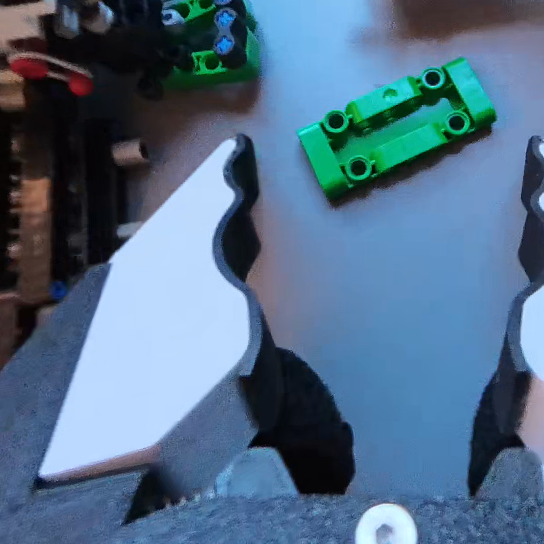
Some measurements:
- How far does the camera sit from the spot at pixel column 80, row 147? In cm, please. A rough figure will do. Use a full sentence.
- Along the camera's viewing axis, the spot at pixel column 80, row 147 is 16 cm out.
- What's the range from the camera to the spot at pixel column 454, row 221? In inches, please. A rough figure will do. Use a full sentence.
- The spot at pixel column 454, row 221 sits 5 in from the camera.
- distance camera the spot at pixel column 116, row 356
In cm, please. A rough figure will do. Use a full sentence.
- Relative to the camera, the spot at pixel column 116, row 356 sits at a depth of 8 cm.
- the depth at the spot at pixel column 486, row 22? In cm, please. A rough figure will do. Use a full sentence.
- The spot at pixel column 486, row 22 sits 14 cm from the camera.
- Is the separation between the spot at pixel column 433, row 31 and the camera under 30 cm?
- yes
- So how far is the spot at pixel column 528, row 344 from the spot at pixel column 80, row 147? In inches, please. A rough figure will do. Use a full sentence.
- In the real scene, the spot at pixel column 528, row 344 and the spot at pixel column 80, row 147 are separated by 5 in, point to point.
